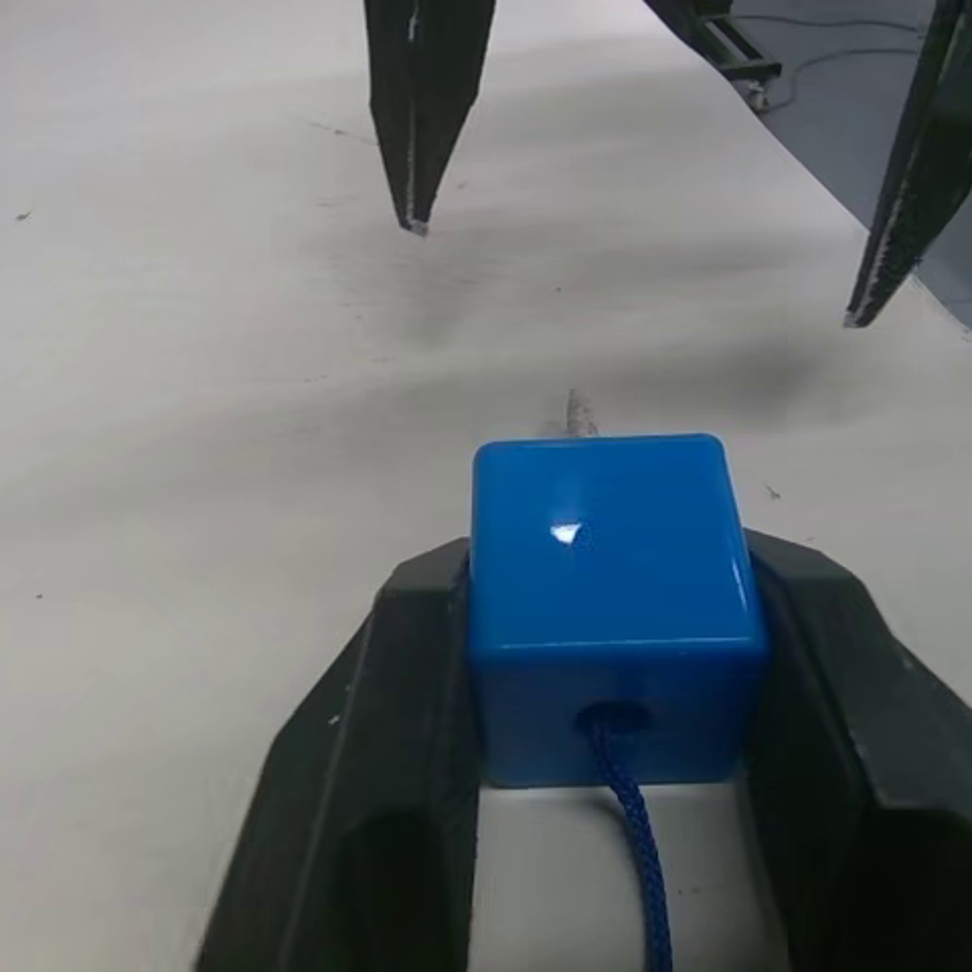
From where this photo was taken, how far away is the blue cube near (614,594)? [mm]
around 77 mm
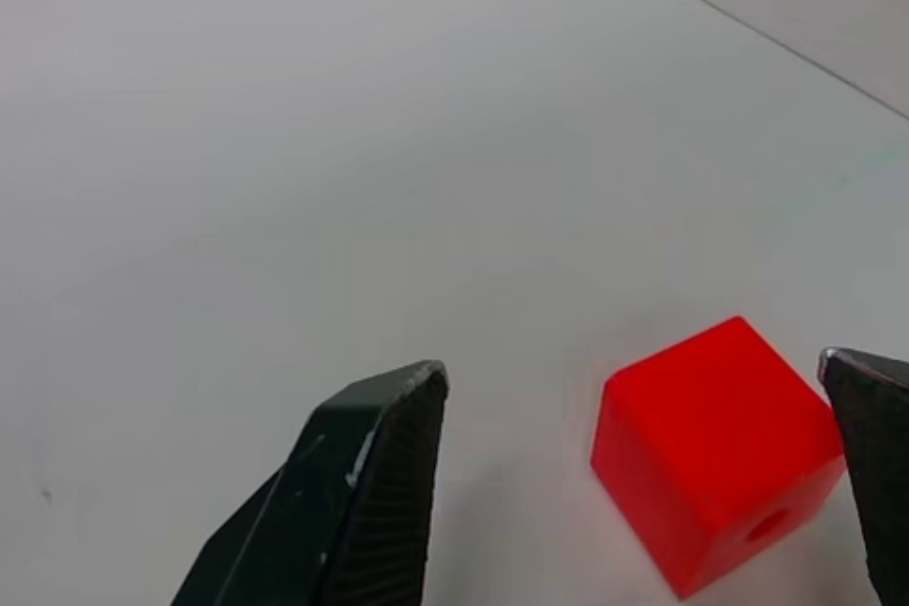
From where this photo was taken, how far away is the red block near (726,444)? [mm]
around 100 mm
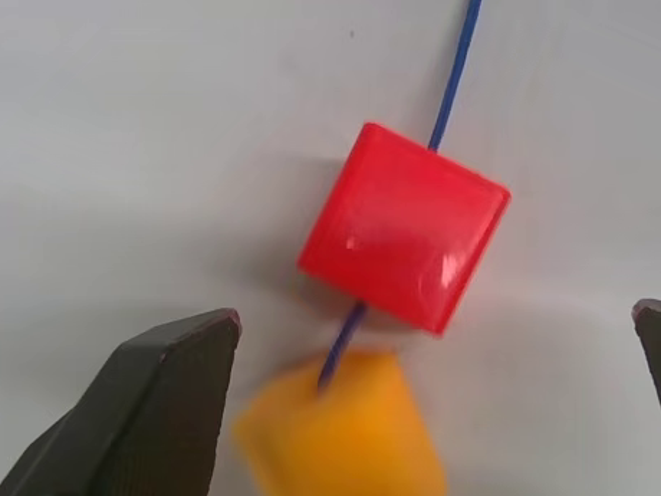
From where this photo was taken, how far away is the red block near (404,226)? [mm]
around 95 mm
